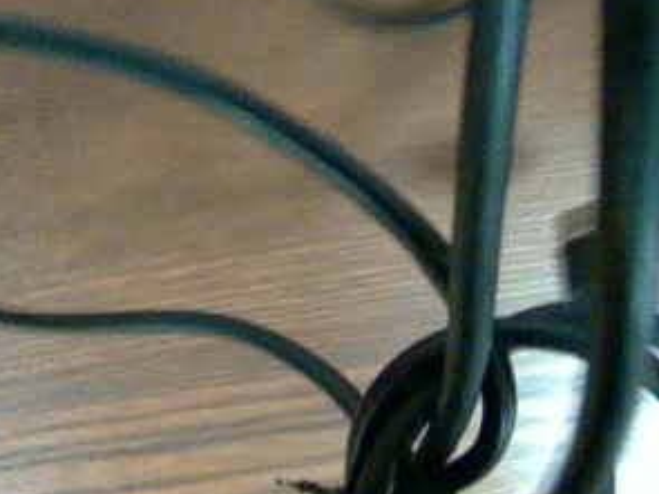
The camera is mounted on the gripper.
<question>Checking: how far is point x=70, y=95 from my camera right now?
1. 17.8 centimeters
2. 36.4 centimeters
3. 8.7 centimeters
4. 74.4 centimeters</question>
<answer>1</answer>
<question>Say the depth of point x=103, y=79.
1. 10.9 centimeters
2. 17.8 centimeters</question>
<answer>2</answer>
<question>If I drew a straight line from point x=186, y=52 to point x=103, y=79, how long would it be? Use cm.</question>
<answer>2.1 centimeters.</answer>
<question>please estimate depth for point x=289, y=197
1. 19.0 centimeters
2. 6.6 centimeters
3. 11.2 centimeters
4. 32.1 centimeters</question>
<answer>1</answer>
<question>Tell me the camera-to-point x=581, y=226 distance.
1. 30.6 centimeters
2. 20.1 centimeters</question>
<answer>2</answer>
